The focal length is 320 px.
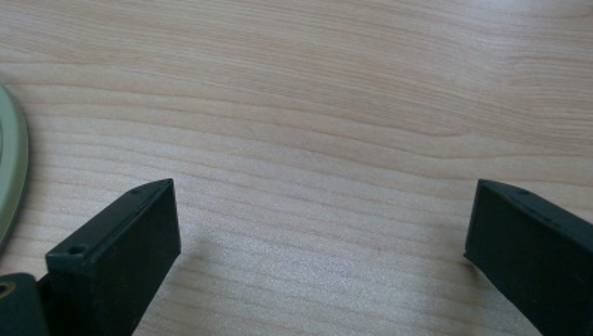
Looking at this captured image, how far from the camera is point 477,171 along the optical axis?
11.4 cm

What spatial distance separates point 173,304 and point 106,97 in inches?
3.60

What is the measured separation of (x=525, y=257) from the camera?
65mm

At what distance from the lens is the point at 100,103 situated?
0.133m

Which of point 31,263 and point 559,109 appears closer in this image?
point 31,263

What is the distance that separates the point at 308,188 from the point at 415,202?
3.6cm

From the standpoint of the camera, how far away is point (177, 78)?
0.139m

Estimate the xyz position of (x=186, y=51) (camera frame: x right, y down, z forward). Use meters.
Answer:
(-0.050, -0.053, 0.147)

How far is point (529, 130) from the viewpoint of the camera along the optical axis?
12.3 cm

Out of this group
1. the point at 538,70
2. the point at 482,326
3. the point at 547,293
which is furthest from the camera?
the point at 538,70

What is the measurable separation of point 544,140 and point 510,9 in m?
0.079

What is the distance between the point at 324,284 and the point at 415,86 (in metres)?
0.089

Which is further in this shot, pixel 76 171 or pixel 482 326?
pixel 76 171

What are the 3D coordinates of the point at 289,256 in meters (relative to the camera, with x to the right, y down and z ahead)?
(-0.002, 0.028, 0.101)

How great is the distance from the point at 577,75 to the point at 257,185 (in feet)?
0.467

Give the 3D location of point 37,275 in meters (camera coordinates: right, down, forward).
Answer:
(-0.080, 0.033, 0.098)

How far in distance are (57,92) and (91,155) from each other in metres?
0.040

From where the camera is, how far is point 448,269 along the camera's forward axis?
0.321ft

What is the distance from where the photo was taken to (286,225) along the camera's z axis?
106mm

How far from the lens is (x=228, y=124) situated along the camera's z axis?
0.127m

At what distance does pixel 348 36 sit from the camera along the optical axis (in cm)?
15.1

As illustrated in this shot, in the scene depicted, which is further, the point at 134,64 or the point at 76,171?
the point at 134,64

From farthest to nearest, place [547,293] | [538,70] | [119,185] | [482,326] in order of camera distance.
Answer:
1. [538,70]
2. [119,185]
3. [482,326]
4. [547,293]
